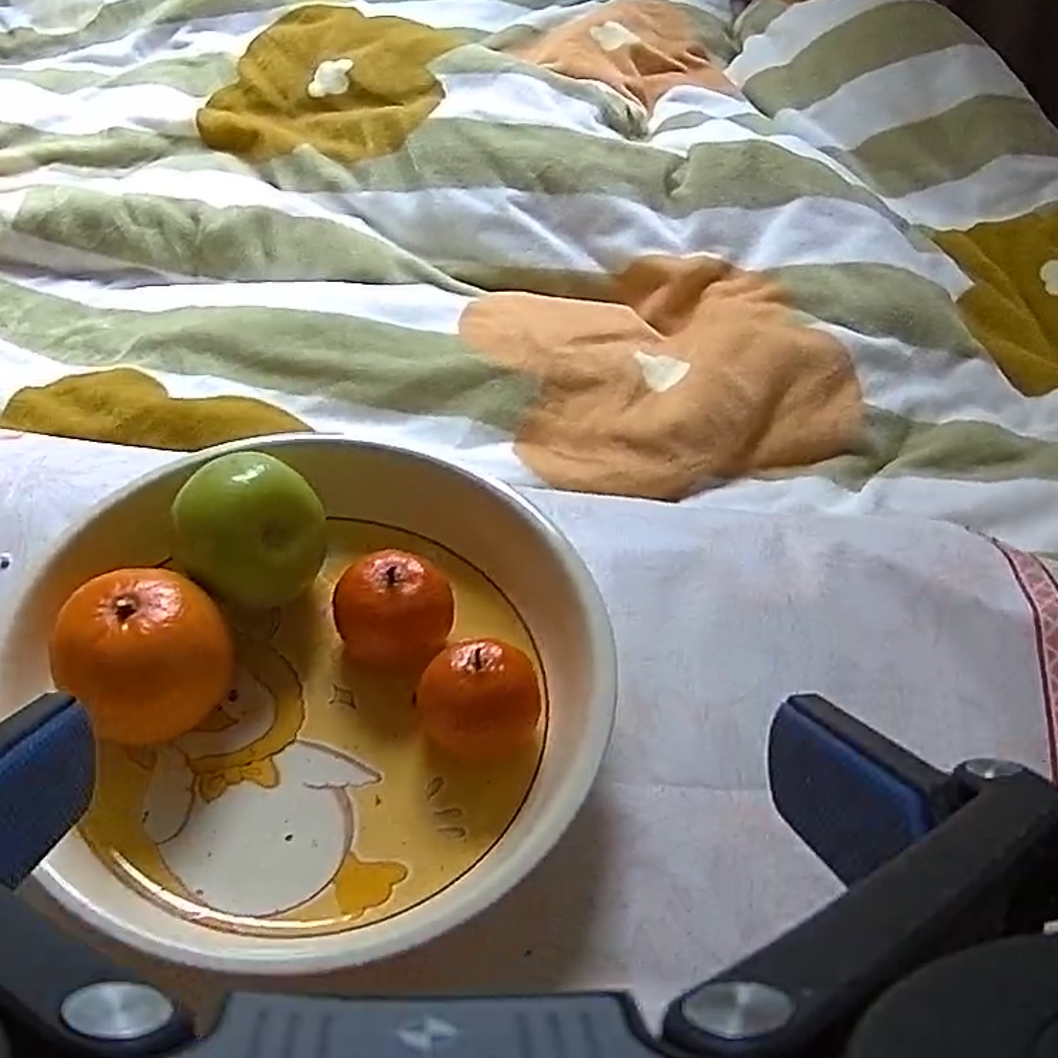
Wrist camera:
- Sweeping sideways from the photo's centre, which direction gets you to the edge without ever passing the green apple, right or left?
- Right.
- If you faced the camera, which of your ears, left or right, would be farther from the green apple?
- Left.
